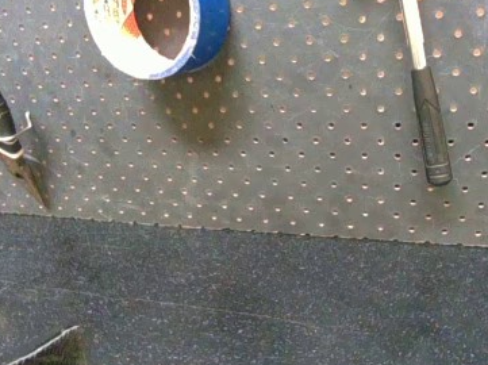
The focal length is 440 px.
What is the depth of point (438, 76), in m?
0.314
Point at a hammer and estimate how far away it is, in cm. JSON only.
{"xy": [434, 143], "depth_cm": 32.7}
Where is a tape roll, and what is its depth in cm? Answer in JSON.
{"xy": [157, 12], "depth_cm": 34.7}
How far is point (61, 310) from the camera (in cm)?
34.7
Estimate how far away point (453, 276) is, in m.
0.335
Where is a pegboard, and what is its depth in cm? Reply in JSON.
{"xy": [262, 143], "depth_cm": 37.3}
